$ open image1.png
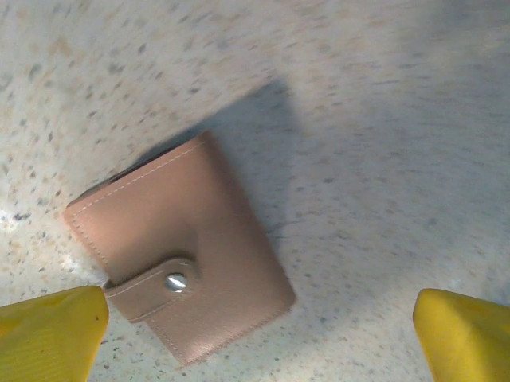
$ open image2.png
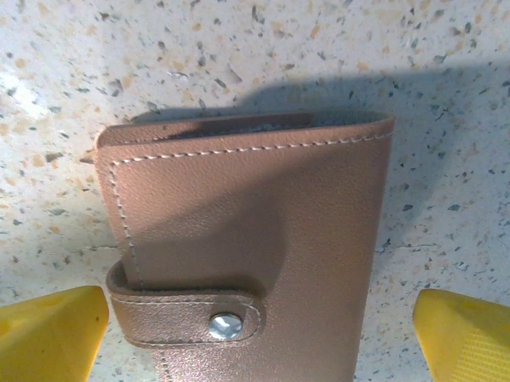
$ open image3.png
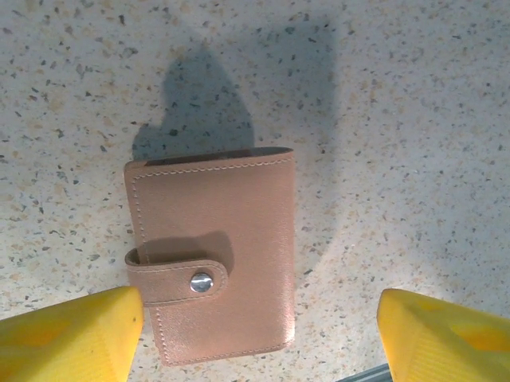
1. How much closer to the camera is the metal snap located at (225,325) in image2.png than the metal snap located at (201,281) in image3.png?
2.2 in
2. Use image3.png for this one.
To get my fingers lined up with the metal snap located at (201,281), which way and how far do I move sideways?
Left 1.0 in
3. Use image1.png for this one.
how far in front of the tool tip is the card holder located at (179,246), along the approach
Approx. 1.9 in
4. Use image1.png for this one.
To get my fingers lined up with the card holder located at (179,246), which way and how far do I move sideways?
Left 1.5 in
